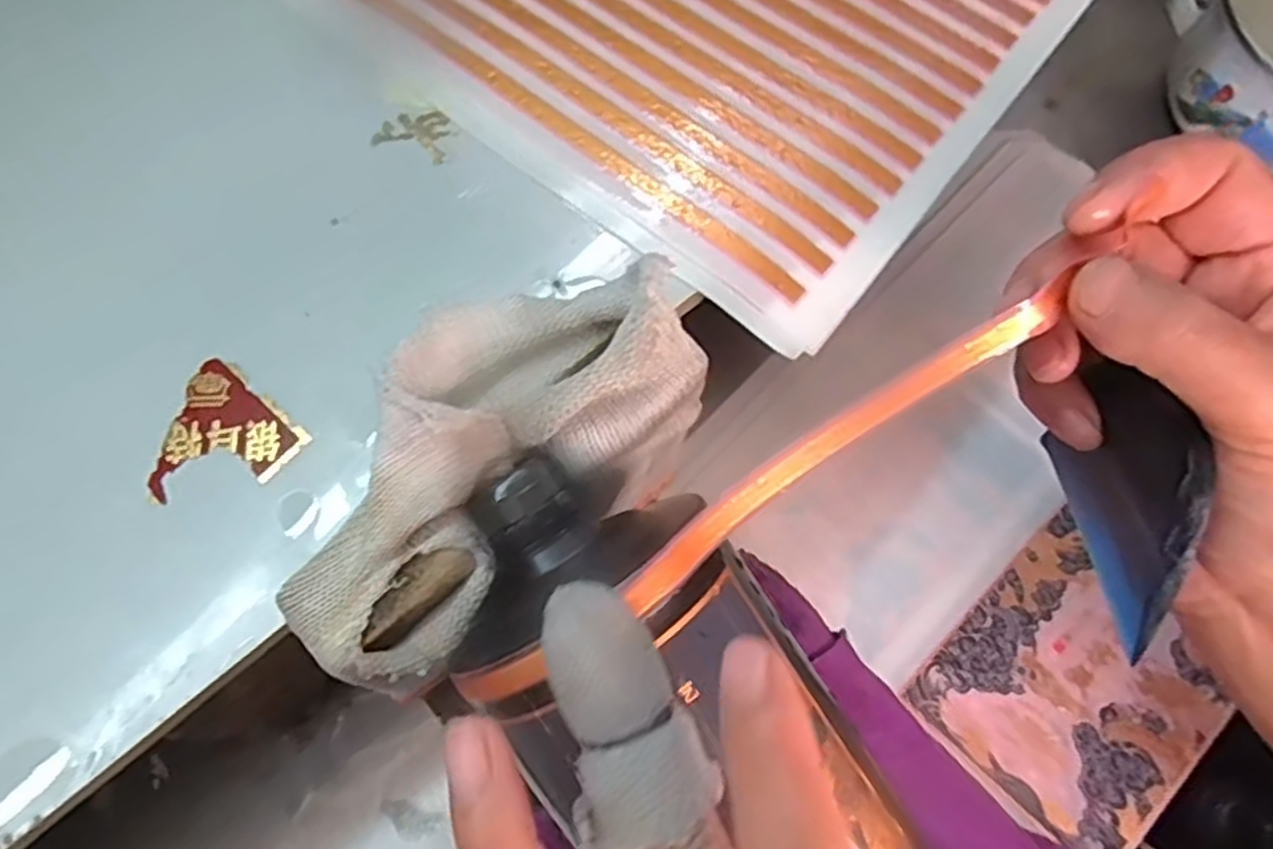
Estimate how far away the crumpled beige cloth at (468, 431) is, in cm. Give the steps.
Opposite edges: (284, 620), (674, 289)
Real size ≈ 13.2 cm
Apparent size = √((674 - 284)² + (620 - 289)²) = 512 px
Focal length ≈ 790 px
Depth = focal length · real size / apparent size = 790 · 13.2 / 512 = 20.4 cm
